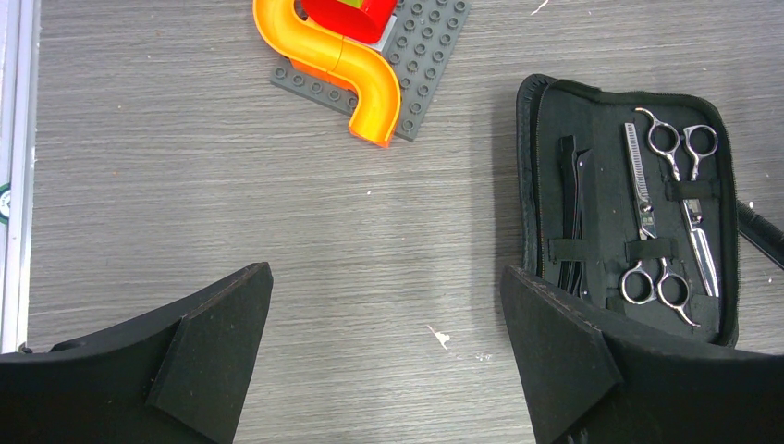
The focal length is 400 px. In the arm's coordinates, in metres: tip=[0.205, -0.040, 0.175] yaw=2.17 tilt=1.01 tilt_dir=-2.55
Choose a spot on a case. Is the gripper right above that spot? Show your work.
Case: pixel (583, 245)
Going straight down, the gripper lands at: (384, 274)
Gap right in the picture ≈ 0.144 m
Gap up in the picture ≈ 0.021 m
Picture right, in the arm's axes = (cos(yaw), sin(yaw)) = (cos(2.17), sin(2.17)) = (-0.564, 0.826)
Picture up, in the arm's axes = (-sin(yaw), cos(yaw)) = (-0.826, -0.564)
Move = gap right × picture right + gap up × picture up = 0.144 × (-0.564, 0.826) + 0.021 × (-0.826, -0.564) = (-0.099, 0.107) m
New position = tip + move = (0.205, -0.040) + (-0.099, 0.107) = (0.106, 0.067) m
Distance to move = √((-0.099)² + 0.107²) = 0.146 m
Lined up (within 0.02 m)? 0.146 ≥ 0.02, so no
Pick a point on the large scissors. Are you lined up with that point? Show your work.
Large scissors: pixel (692, 208)
Going straight down, the gripper lands at: (384, 274)
Gap right in the picture ≈ 0.244 m
Gap up in the picture ≈ 0.051 m
Picture right, in the arm's axes = (cos(yaw), sin(yaw)) = (cos(2.17), sin(2.17)) = (-0.564, 0.826)
Picture up, in the arm's axes = (-sin(yaw), cos(yaw)) = (-0.826, -0.564)
Move = gap right × picture right + gap up × picture up = 0.244 × (-0.564, 0.826) + 0.051 × (-0.826, -0.564) = (-0.180, 0.173) m
New position = tip + move = (0.205, -0.040) + (-0.180, 0.173) = (0.025, 0.133) m
Distance to move = √((-0.180)² + 0.173²) = 0.250 m
Lined up (within 0.02 m)? 0.250 ≥ 0.02, so no
